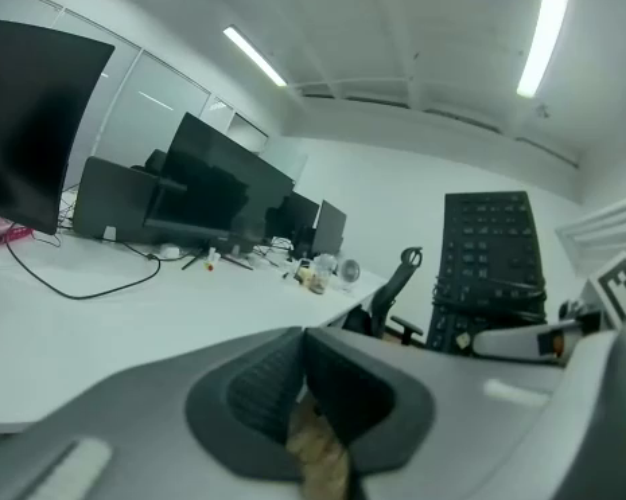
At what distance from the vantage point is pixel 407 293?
8.684ft

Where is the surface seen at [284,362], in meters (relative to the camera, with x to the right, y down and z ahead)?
(-0.013, 0.056, 0.095)

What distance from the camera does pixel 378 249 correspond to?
2859 millimetres

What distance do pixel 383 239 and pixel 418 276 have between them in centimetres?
69.8

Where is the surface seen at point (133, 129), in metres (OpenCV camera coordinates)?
(-2.261, -1.478, 1.735)

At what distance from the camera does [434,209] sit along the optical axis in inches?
103.68

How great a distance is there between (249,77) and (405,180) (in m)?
3.240

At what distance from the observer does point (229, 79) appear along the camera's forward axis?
2487 millimetres

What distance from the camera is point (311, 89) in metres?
3.456

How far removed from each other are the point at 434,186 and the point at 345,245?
1592 millimetres

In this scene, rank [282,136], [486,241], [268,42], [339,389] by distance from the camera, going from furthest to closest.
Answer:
[282,136], [268,42], [486,241], [339,389]

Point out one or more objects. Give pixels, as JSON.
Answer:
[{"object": "desk", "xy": [66, 316]}, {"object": "keyboard", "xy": [492, 266]}]

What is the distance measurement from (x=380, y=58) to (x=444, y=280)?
132.80 inches

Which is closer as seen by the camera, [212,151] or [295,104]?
[212,151]

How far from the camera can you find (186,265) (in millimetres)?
623

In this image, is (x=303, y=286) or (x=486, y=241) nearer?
(x=486, y=241)

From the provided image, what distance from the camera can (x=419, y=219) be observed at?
8.850 ft

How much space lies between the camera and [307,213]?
1731 mm
